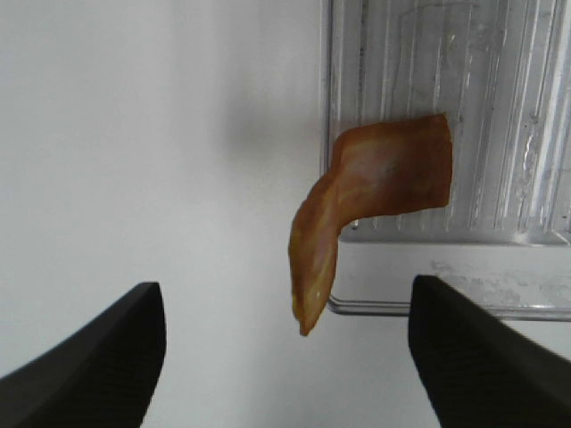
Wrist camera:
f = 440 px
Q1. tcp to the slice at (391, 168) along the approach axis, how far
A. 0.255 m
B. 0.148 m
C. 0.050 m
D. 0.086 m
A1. D

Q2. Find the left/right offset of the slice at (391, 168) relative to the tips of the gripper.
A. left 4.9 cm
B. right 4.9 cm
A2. B

